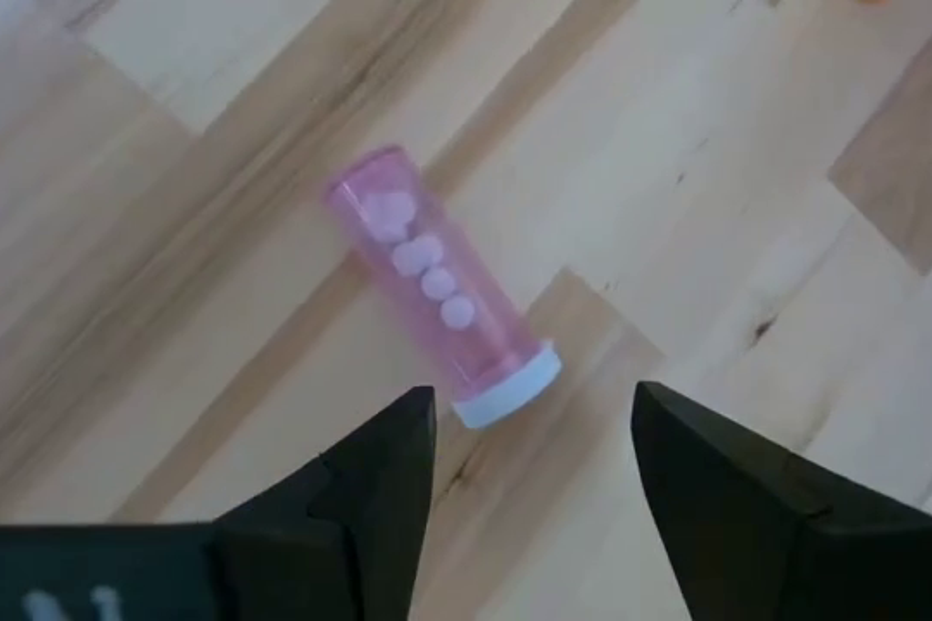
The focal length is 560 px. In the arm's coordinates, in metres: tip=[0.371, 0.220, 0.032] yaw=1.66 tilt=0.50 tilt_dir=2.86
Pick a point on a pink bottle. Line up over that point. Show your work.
Pink bottle: pixel (499, 368)
Going straight down, the gripper lands at: (522, 404)
Error right in the image ≈ -0.004 m
Error up in the image ≈ 0.007 m
Image right, in the arm's axes = (cos(yaw), sin(yaw)) = (cos(1.66), sin(1.66)) = (-0.089, 0.996)
Image up, in the arm's axes = (-sin(yaw), cos(yaw)) = (-0.996, -0.089)
Move = error right * image right + error up * image up = -0.004 * (-0.089, 0.996) + 0.007 * (-0.996, -0.089) = (-0.007, -0.005) m
New position = tip + move = (0.371, 0.220) + (-0.007, -0.005) = (0.364, 0.215) m
Distance to move = sqrt((-0.007)^2 + (-0.005)^2) = 0.009 m
Lined up before moving (within 0.02 m)? 0.009 < 0.02, so yes
